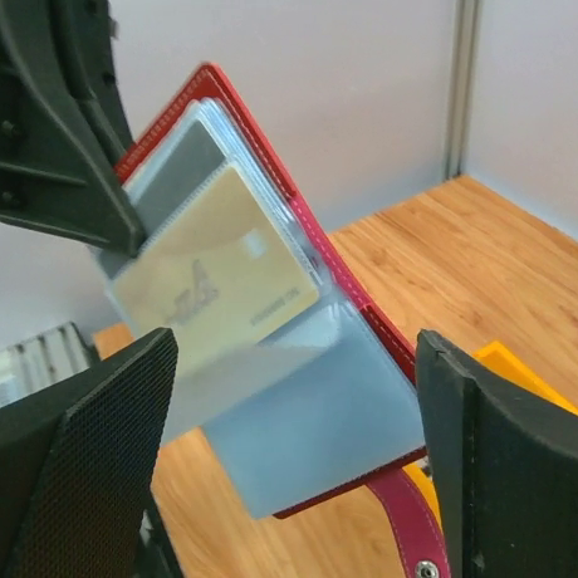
(1) Does the width of the tan card exceed 2.2 cm?
1) No
2) Yes
Solution: 2
(2) What distance is the tan card from the camera at?
1) 79.6 cm
2) 9.6 cm
3) 19.5 cm
4) 39.4 cm
Solution: 3
